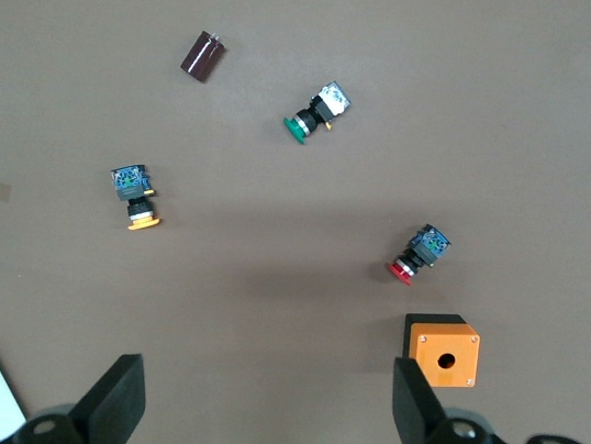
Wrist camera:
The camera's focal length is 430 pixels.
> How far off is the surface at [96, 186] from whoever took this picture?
Around 0.549 m.
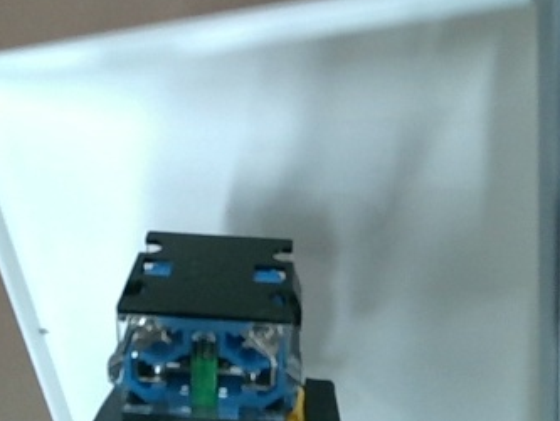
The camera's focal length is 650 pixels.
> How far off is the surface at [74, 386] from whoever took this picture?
Around 0.250 m.
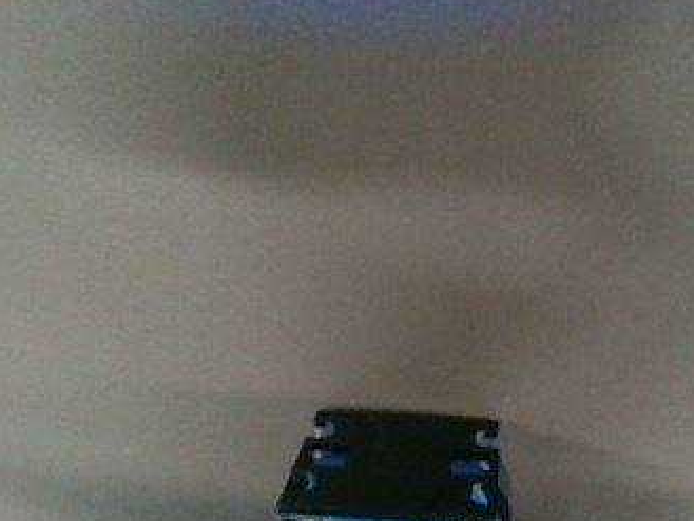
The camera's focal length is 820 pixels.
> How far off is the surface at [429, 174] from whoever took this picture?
Around 0.125 m.
